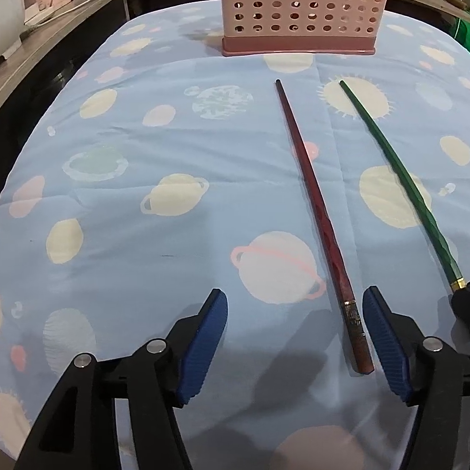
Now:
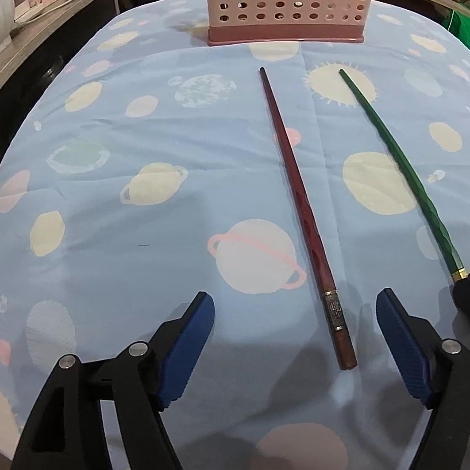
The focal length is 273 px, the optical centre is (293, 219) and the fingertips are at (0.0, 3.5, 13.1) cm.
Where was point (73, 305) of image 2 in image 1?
[92, 312]
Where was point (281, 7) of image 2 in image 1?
[296, 19]
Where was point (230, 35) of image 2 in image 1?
[245, 46]
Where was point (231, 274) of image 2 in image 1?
[253, 284]
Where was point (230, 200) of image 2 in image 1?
[252, 212]
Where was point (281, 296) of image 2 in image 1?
[302, 306]
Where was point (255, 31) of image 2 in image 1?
[269, 42]
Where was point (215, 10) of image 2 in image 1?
[230, 21]
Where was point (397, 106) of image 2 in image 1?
[409, 120]
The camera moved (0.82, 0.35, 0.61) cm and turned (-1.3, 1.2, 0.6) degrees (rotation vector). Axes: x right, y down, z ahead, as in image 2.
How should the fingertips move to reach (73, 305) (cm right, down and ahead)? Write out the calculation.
Match in image 1: (92, 312)
Lens distortion: too large to triangulate
Estimated depth: about 11.2 cm
Right of the camera: about -12.6 cm
Down from the camera: about 4.9 cm
From the fingertips = (right, down, depth) - fingertips = (-12.6, 4.9, 11.2) - (0.0, 3.5, 13.1) = (-12.6, 1.4, -1.9) cm
Between the fingers? no
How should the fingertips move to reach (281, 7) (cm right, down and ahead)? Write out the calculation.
Match in image 1: (296, 19)
Lens distortion: too large to triangulate
Estimated depth: about 21.6 cm
Right of the camera: about -1.2 cm
Down from the camera: about -21.6 cm
From the fingertips = (right, down, depth) - fingertips = (-1.2, -21.6, 21.6) - (0.0, 3.5, 13.1) = (-1.2, -25.1, 8.5) cm
Between the fingers? no
